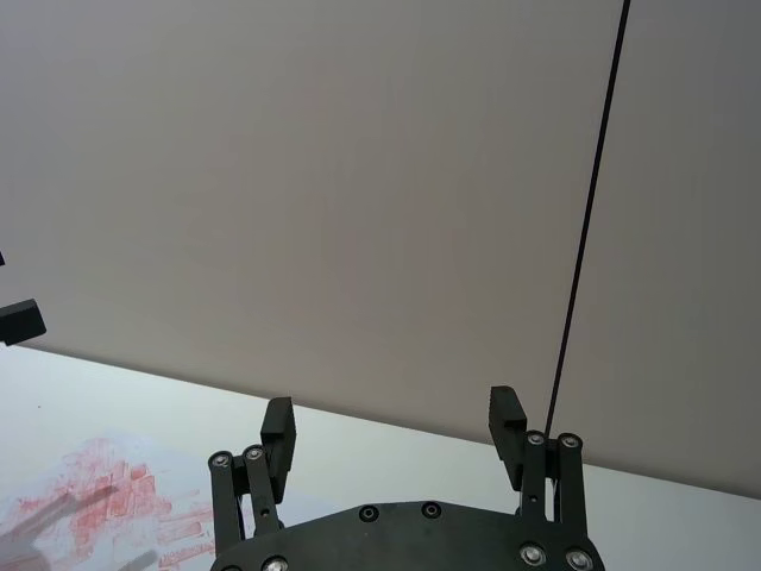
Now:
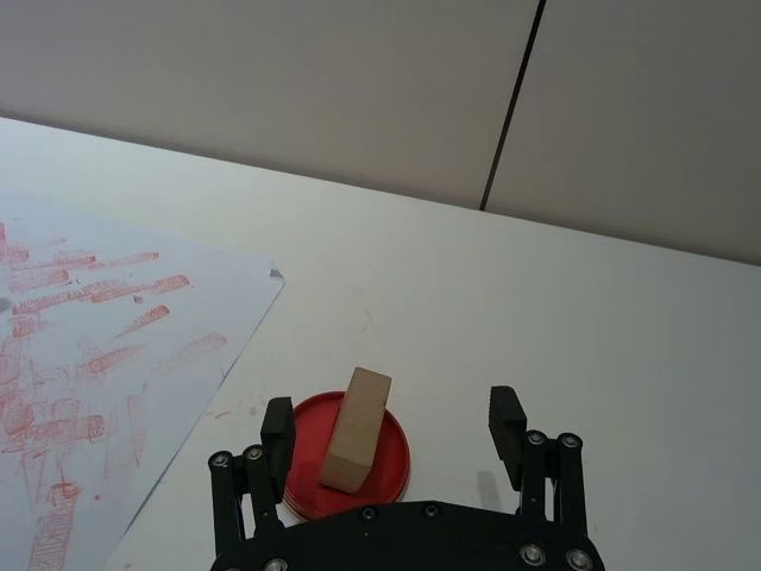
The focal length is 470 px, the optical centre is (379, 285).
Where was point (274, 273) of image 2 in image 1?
hidden
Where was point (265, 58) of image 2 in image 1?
[359, 338]
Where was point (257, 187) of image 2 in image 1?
[348, 436]
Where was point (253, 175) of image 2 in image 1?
[344, 424]
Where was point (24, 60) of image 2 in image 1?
[180, 335]
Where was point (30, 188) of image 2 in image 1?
[173, 440]
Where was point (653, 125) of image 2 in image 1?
[684, 391]
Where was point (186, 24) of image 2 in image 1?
[301, 315]
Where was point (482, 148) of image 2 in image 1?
[537, 405]
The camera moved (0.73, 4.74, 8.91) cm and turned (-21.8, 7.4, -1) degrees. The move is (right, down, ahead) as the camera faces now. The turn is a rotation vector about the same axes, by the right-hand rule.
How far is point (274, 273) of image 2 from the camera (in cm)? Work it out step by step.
Match in image 1: hidden, so can't triangulate
Depth ~ 31.5 cm
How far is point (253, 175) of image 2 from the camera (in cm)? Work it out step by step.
Match in image 1: (344, 424)
Lens distortion: small
With the camera's turn undone = (344, 424) rotated by (21.8, -7.4, 1) degrees = (283, 241)
Shift in y = 241 - 175 = 66 px
Pixels from centre = 241 - 285 = -44 px
Depth = (focal length * move down - pixels from centre * move ahead) / shift = (470 * 4.74 - (-44) * 8.91) / 66 = (2227.8 - (-392.04)) / 66 = 2619.84 / 66 = 39.7 cm
